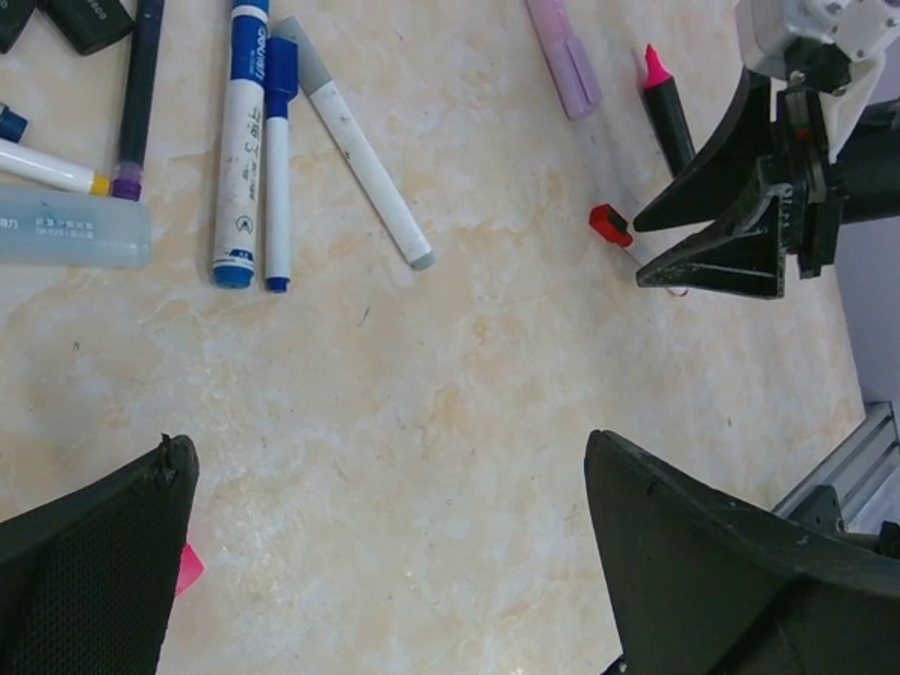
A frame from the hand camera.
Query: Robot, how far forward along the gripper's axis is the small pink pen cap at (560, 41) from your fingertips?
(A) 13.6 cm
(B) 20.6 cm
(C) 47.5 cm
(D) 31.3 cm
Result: D
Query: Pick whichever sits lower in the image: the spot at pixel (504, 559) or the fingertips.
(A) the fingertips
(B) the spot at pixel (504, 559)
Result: B
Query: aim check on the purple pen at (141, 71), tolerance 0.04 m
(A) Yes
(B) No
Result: B
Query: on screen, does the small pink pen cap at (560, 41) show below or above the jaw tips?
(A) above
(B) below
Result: A
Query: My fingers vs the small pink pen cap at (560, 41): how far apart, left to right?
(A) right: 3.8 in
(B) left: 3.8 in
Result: A
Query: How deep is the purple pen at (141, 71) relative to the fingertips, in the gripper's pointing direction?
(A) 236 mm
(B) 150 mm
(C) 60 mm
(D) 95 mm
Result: B
